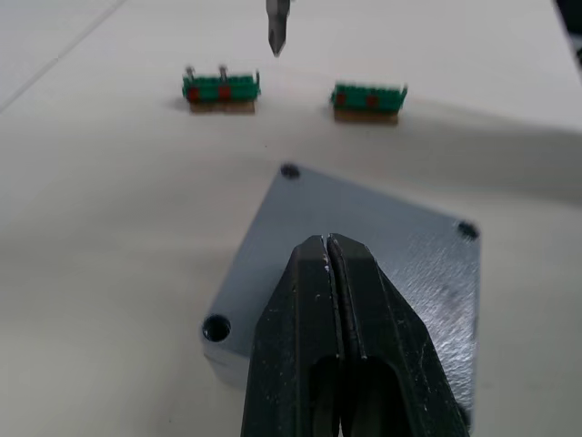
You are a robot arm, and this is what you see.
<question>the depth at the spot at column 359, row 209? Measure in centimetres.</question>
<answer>Maybe 12.2 centimetres.</answer>
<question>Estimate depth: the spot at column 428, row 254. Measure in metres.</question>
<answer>Roughly 0.114 metres.</answer>
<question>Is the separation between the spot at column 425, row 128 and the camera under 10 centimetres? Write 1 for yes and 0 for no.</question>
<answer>0</answer>
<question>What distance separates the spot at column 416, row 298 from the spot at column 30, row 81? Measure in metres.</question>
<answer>Roughly 0.262 metres in a straight line.</answer>
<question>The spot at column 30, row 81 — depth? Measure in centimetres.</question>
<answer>It's roughly 22.6 centimetres from the lens.</answer>
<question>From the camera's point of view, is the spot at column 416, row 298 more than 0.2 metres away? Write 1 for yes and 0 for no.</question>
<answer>0</answer>
